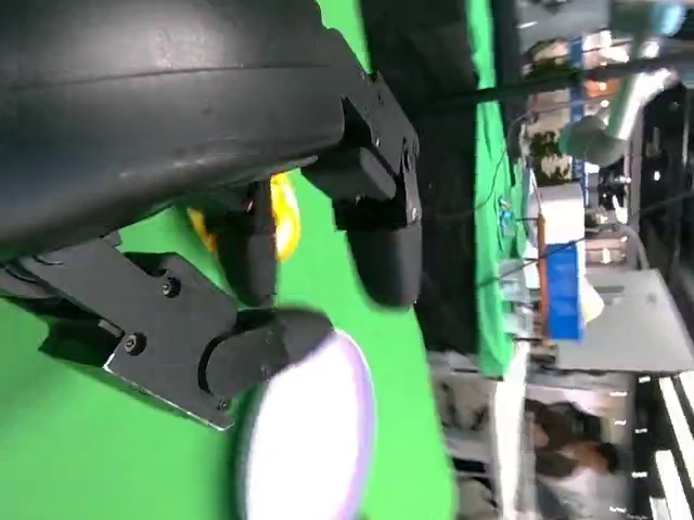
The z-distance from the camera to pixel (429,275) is 38.7 in.
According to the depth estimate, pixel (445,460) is 30.7 in from the camera.
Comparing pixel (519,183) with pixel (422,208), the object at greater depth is pixel (519,183).
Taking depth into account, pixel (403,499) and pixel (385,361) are 7.9 in apart.
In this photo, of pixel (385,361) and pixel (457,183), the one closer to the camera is pixel (385,361).
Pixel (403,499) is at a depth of 23.1 in.
